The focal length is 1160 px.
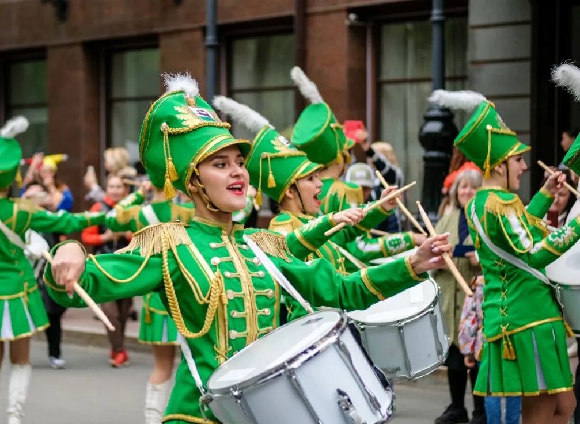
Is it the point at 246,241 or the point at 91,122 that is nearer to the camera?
the point at 246,241

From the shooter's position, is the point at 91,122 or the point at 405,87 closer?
the point at 405,87

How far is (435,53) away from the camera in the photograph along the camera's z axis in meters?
10.2

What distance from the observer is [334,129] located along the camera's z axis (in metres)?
8.19

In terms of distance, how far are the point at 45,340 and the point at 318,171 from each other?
622cm

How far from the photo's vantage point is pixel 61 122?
18.6m

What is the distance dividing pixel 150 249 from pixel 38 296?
15.6ft

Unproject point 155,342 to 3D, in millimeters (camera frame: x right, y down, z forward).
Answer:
(-950, 922, 8164)

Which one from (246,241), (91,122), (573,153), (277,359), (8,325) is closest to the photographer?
(277,359)

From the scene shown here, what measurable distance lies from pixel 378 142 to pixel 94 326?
3.82 meters

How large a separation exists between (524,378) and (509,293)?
0.47 meters

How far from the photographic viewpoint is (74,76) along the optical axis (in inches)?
719

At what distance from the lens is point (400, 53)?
14547 millimetres

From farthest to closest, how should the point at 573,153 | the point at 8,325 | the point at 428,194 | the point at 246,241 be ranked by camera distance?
the point at 428,194 > the point at 8,325 > the point at 573,153 > the point at 246,241

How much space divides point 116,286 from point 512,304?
3.04m

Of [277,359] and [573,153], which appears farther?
[573,153]

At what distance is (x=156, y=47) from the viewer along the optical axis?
17.6m

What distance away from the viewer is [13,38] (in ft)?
63.0

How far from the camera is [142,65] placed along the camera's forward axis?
1798cm

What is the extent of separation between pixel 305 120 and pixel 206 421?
457cm

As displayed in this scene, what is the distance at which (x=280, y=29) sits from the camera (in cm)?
1577

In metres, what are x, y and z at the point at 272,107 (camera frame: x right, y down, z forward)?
(-0.25, -1.47, 16.27)

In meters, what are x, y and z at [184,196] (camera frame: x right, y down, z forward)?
(-1.06, -0.15, 11.53)
